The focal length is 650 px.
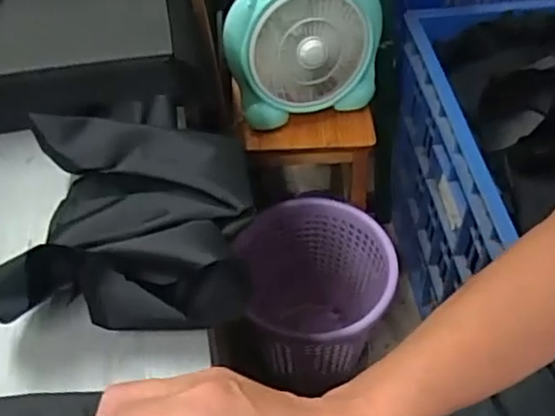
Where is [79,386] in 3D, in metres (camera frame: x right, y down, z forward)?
(-0.129, 0.117, 0.432)

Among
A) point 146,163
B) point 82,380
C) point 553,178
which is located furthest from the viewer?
point 553,178

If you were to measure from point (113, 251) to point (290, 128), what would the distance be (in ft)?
2.012

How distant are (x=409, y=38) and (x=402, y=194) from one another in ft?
1.144

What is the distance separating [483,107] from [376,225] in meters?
0.252

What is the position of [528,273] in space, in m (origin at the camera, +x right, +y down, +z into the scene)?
(0.154, 0.040, 0.391)

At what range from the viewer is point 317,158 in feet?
3.334

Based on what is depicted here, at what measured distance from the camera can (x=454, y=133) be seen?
37.22 inches

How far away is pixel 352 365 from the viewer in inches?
48.02

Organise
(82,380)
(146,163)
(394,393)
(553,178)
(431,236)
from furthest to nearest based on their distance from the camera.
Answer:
(431,236) → (553,178) → (146,163) → (82,380) → (394,393)

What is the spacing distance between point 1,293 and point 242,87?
1.982 feet

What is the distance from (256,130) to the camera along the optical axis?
1008mm

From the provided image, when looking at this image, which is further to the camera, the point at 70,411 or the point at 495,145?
the point at 495,145

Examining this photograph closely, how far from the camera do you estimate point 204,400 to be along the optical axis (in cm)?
31.0

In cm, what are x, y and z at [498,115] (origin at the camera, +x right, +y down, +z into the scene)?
(33.2, -13.8, 96.0)

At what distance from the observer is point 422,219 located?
1.192 m

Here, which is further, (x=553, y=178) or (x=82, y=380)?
(x=553, y=178)

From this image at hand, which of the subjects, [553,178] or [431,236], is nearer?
[553,178]

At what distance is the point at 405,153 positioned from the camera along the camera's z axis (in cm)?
126.6

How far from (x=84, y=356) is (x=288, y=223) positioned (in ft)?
2.279

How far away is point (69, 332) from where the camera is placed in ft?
1.453

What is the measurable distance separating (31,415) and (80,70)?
0.963 ft

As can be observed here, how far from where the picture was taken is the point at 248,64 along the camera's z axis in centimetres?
94.1
